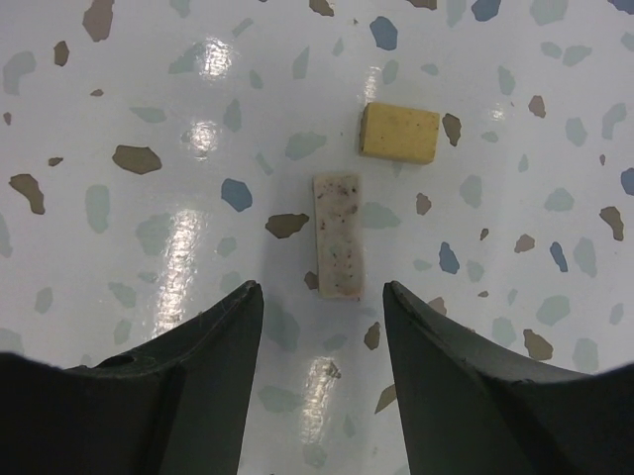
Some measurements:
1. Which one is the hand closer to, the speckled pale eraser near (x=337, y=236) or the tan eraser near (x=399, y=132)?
the speckled pale eraser
